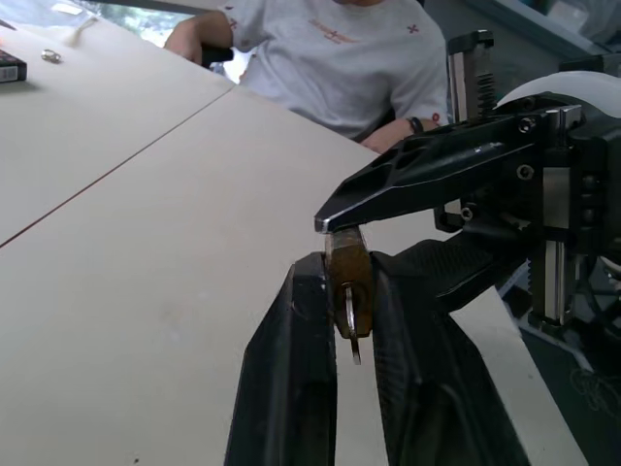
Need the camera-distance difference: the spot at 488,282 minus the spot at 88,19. -0.387 metres.
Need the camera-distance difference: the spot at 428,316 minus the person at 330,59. -0.716 metres.
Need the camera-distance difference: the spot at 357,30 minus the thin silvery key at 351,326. 0.690 metres.
